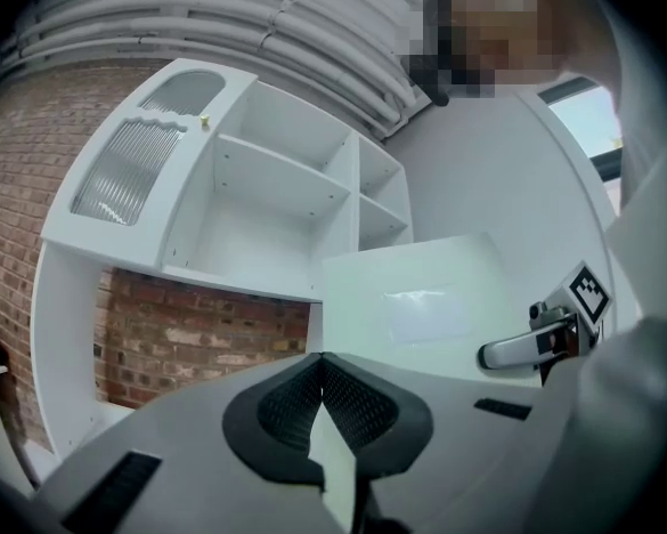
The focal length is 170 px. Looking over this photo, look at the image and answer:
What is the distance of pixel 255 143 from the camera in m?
0.575

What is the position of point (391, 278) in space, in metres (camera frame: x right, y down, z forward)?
(0.069, 0.014, 0.200)

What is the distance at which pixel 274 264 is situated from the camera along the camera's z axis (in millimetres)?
571

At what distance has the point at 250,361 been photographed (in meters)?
0.527

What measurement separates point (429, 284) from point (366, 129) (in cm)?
159.3

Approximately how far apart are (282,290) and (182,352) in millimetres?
453

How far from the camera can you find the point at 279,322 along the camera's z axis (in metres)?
0.614

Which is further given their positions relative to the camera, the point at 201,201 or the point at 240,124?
the point at 240,124

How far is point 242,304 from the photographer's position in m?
0.547

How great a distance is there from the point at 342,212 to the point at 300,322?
0.445 metres

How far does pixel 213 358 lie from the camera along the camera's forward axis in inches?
18.08

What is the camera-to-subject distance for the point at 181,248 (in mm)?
305

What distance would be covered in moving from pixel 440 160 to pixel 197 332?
154.2 centimetres

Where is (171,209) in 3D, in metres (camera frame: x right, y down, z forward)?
(-0.273, -0.101, 0.215)

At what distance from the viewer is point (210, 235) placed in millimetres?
463

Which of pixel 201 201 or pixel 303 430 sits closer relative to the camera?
pixel 303 430

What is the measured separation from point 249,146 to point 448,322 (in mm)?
498

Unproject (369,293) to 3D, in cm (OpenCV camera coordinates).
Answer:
(4.3, 3.1, 19.8)

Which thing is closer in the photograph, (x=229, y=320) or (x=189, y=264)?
(x=189, y=264)

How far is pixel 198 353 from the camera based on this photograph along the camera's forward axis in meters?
0.436

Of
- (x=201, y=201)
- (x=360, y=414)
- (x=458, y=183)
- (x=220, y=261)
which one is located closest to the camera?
(x=360, y=414)

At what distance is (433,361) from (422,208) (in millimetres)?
1082

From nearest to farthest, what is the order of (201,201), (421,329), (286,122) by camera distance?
(421,329) < (201,201) < (286,122)
